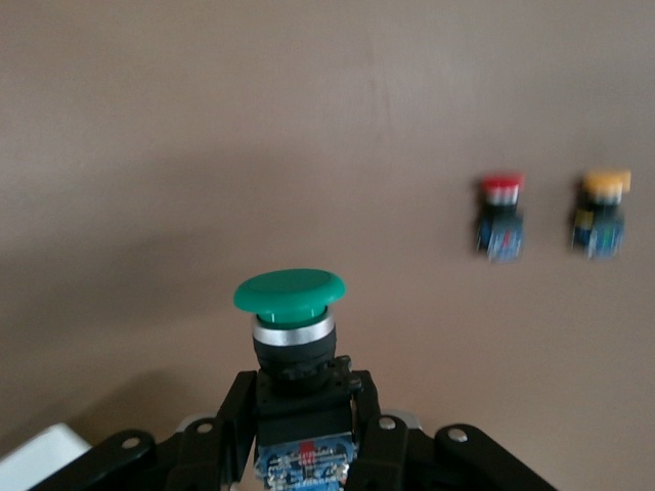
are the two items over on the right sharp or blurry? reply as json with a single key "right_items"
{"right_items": "blurry"}

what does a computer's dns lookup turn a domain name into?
an ip address

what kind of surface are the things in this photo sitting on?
a plain, brownish-beige surface

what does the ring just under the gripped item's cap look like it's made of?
it looks like shiny silver metal, or plastic finished to look like it.

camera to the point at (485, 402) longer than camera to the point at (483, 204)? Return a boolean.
true

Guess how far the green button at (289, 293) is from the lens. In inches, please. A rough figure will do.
Maybe 5 inches.

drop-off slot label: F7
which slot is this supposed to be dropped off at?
it should go to slot F7.

